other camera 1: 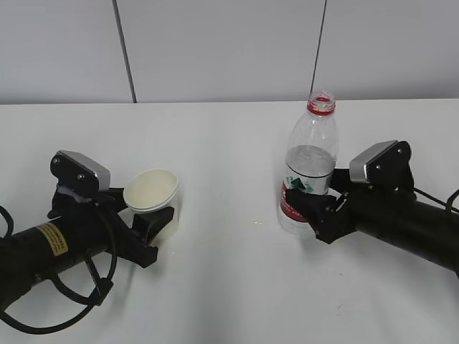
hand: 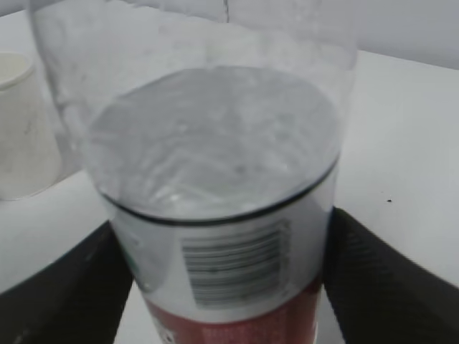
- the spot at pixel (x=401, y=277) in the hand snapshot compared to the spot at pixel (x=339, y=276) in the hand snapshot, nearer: The spot at pixel (x=401, y=277) in the hand snapshot
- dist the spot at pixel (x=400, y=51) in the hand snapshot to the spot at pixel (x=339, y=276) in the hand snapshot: 15.0 in
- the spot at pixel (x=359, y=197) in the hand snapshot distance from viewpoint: 8.1 in
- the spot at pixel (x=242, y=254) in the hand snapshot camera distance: 2.5 in
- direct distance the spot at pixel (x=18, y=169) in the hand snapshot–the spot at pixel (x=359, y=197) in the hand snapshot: 8.5 in
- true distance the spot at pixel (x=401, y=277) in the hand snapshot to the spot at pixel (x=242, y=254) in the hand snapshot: 1.6 in
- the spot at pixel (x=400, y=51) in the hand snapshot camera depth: 16.1 in
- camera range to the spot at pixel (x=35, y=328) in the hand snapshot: 2.4 in
